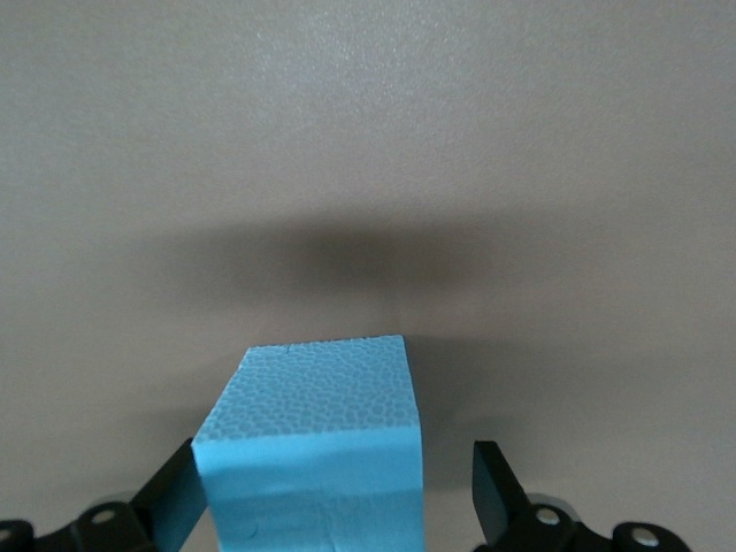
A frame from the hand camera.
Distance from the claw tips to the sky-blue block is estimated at six centimetres.
